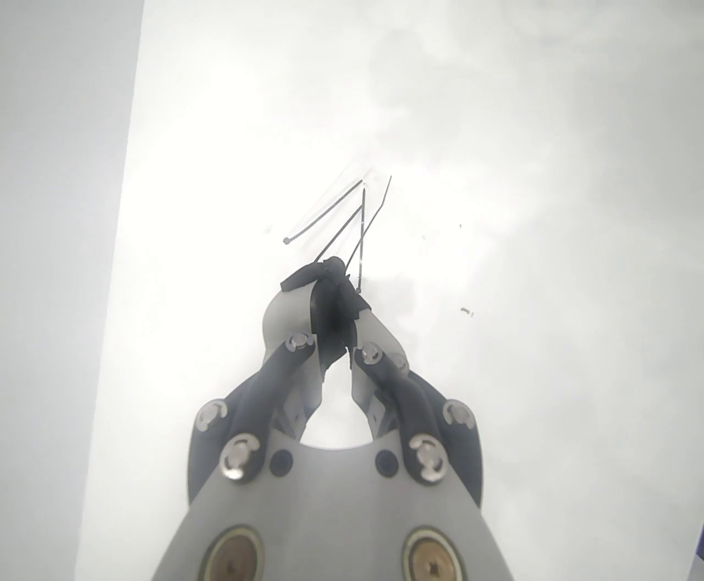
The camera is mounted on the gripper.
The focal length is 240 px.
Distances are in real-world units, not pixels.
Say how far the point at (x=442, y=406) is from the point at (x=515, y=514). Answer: 10.0 in
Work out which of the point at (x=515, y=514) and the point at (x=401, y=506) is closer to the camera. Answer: The point at (x=401, y=506)
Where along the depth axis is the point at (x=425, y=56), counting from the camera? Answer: 8.9 in
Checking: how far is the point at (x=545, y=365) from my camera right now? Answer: 8.4 in
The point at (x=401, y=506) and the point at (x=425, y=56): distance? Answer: 12.5 in
